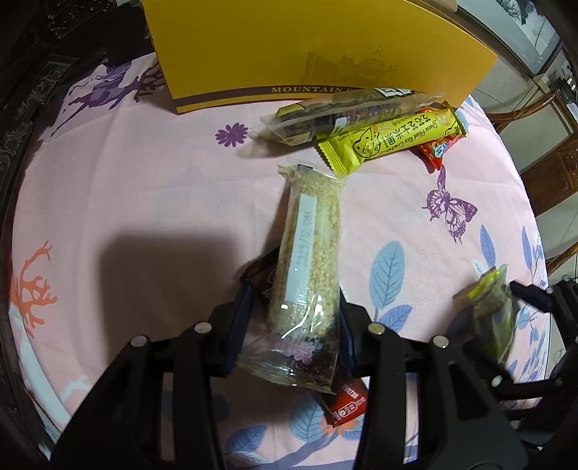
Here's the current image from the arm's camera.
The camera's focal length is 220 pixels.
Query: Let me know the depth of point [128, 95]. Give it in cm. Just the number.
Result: 17.9
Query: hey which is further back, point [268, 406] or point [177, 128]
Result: point [177, 128]
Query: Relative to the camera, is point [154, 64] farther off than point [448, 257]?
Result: yes
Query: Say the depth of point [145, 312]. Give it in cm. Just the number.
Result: 11.6
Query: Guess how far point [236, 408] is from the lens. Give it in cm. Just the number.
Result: 10.2
